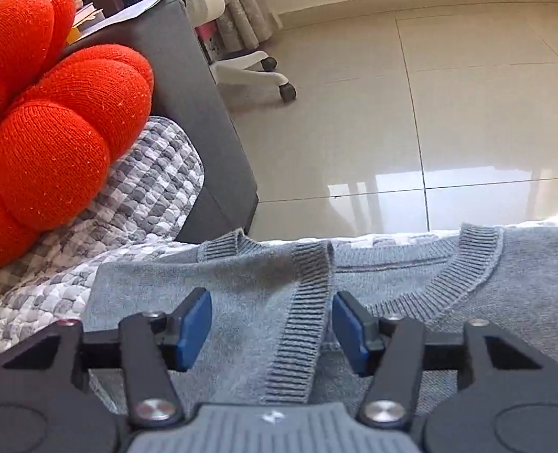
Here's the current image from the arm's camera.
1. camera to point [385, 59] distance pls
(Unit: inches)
~51.2 in
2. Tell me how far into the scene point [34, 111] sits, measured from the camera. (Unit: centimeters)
~32.9 cm
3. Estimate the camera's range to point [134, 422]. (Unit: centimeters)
~5.4 cm
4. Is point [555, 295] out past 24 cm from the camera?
no
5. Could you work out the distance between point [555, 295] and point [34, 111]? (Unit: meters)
~0.452 m
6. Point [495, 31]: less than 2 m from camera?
yes
